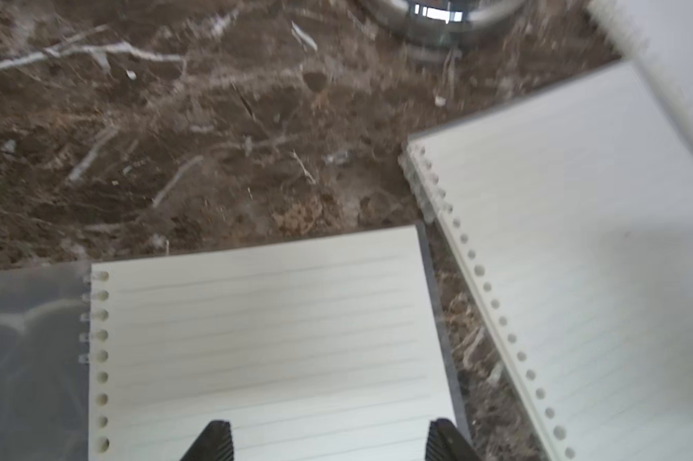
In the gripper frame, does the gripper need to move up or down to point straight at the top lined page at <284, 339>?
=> down
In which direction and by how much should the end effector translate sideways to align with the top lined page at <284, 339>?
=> left by 2.3 cm
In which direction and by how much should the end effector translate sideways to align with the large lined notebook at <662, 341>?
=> right by 18.9 cm
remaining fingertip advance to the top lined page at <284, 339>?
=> ~8.5 cm
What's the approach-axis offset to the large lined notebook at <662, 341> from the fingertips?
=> ~8.9 cm
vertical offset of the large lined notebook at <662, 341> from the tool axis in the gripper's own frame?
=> down by 4.7 cm
